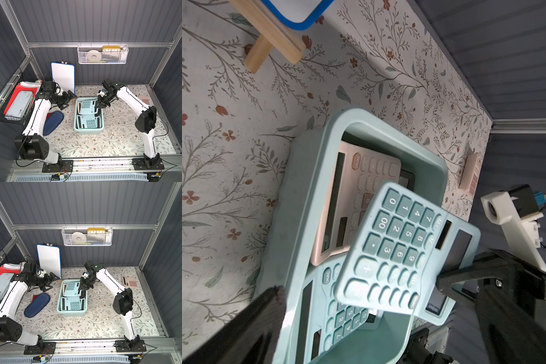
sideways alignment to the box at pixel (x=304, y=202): 62 mm left
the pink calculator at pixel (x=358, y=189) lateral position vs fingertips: 22 mm left
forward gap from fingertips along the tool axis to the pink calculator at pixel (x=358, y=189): 147 mm
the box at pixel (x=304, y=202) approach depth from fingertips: 84 mm
